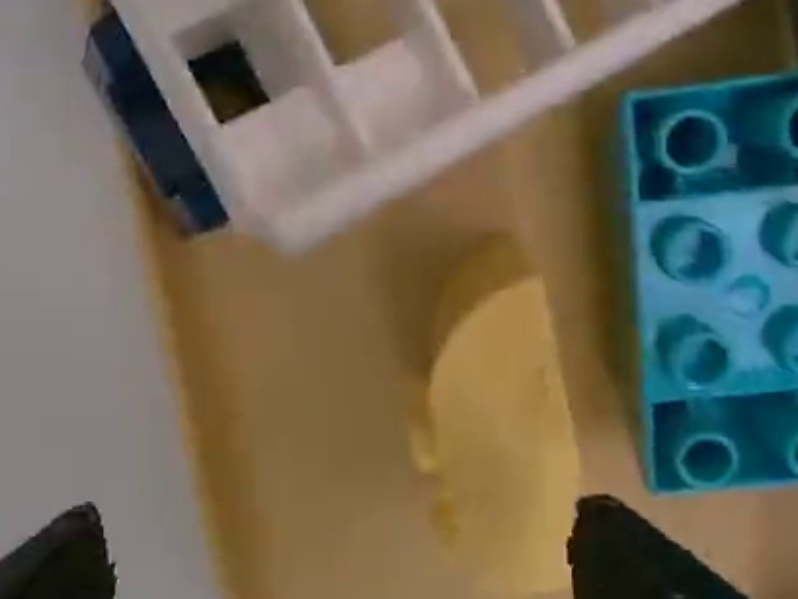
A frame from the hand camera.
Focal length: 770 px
The lateral move that lines the hand up with the white ladder-like rack at (408, 88) is 0.8 cm to the right.
The axial distance from the jaws to the white ladder-like rack at (408, 88) is 2.3 cm.
Relative to the gripper, the blue studded block at (746, 281) is on the right.
